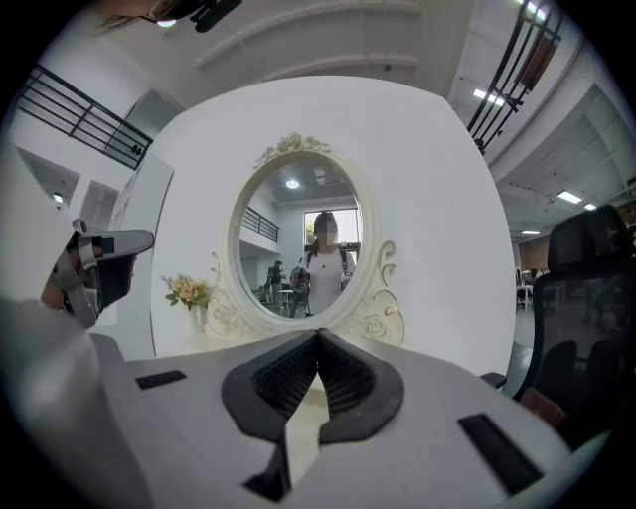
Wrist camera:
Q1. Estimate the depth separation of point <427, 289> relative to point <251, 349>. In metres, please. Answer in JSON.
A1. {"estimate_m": 0.283}

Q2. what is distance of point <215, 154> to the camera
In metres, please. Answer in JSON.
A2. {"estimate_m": 0.622}

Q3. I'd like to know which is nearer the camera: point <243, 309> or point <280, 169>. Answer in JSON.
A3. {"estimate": "point <243, 309>"}

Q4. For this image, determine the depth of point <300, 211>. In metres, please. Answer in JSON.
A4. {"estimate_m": 0.508}

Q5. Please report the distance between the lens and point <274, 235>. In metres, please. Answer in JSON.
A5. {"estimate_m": 0.515}

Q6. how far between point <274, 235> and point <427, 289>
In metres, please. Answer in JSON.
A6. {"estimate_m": 0.510}

